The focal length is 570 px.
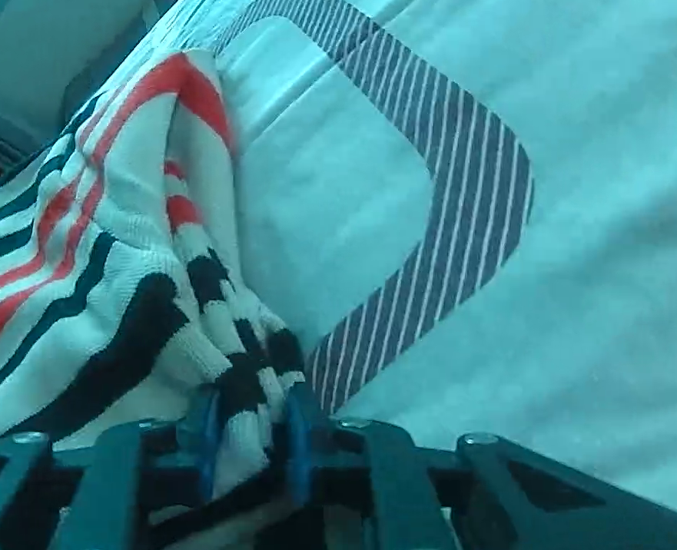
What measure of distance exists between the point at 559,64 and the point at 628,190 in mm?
49

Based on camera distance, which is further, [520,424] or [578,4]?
[578,4]

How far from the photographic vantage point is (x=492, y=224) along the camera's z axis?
15.9 centimetres

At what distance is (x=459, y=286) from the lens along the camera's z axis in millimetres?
158

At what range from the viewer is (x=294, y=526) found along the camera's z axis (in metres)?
0.12

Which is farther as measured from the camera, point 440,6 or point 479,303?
point 440,6

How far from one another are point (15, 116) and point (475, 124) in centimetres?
195.1

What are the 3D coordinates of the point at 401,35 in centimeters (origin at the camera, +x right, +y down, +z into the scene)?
(2.7, -9.6, 21.8)

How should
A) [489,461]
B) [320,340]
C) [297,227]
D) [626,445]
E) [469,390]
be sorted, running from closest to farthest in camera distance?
1. [489,461]
2. [626,445]
3. [469,390]
4. [320,340]
5. [297,227]

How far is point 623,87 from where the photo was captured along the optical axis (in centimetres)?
14.4

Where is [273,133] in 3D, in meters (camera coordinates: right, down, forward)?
(-0.027, -0.061, 0.241)

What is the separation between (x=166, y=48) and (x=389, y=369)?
330mm

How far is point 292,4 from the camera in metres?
0.29

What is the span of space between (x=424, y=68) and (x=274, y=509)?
6.23 inches

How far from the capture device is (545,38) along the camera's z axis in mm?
169

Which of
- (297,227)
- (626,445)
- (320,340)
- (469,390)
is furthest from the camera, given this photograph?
(297,227)

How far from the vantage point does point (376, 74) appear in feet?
0.71

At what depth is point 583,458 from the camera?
124 mm

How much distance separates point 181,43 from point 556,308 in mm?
329

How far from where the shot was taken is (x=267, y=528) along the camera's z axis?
120mm

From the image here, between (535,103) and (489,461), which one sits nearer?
(489,461)

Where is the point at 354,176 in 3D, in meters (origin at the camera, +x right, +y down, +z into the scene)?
(0.006, -0.035, 0.200)

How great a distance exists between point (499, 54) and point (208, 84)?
12.4 centimetres
